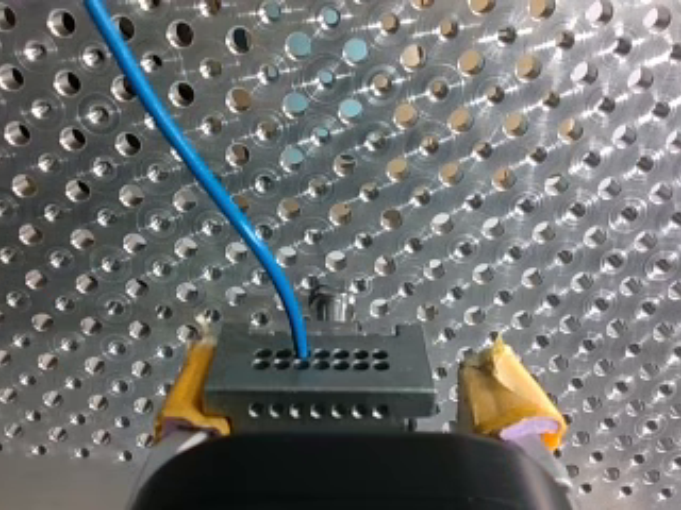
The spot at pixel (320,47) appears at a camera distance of twenty-three centimetres.
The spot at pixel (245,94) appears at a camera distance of twenty-three centimetres.
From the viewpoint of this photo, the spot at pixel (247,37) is twenty-two centimetres away.
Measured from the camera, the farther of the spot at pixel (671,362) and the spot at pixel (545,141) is the spot at pixel (671,362).
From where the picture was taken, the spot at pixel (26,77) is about twenty-three centimetres away.
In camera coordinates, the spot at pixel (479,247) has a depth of twenty-six centimetres.
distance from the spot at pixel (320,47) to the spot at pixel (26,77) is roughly ten centimetres
